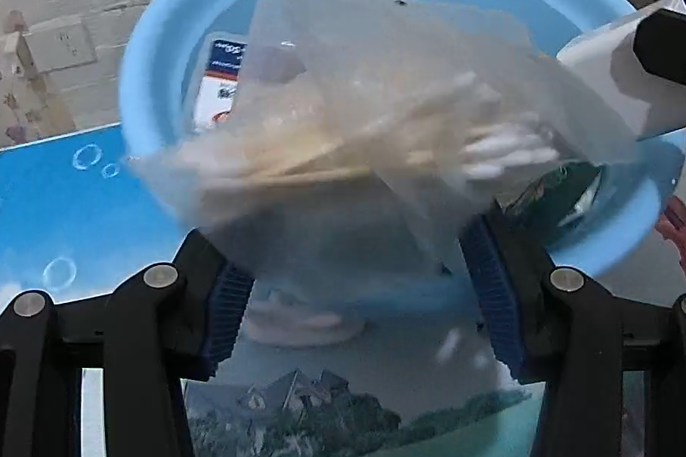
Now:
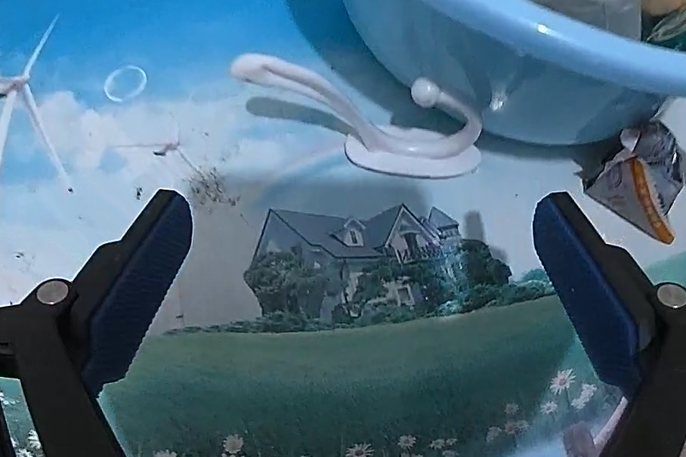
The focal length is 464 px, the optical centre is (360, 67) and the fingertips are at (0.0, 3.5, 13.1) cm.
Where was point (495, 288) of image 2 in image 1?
[385, 434]
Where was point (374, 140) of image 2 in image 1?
[264, 318]
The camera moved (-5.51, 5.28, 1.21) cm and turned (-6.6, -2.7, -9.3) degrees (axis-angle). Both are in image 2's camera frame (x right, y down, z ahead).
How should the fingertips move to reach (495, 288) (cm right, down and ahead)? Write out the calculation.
Match in image 1: (385, 434)
Lens distortion: too large to triangulate
Estimated depth ≈ 15.2 cm
Right of the camera ≈ 5.0 cm
Down from the camera ≈ 8.1 cm
From the fingertips = (right, down, depth) − fingertips = (5.0, 8.1, 15.2) − (0.0, 3.5, 13.1) = (5.0, 4.6, 2.1) cm
Between the fingers? no
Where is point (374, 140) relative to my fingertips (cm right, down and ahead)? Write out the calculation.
Match in image 1: (264, 318)
Lens distortion: too large to triangulate
Estimated depth ≈ 18.4 cm
Right of the camera = (x − centre x) × depth / focal length = (374 − 360) × 18.4 / 464 = 0.6 cm
Down from the camera = (y − centre y) × depth / focal length = (140 − 67) × 18.4 / 464 = 2.9 cm
From the fingertips = (right, down, depth) − fingertips = (0.6, 2.9, 18.4) − (0.0, 3.5, 13.1) = (0.6, -0.6, 5.3) cm
Between the fingers? no
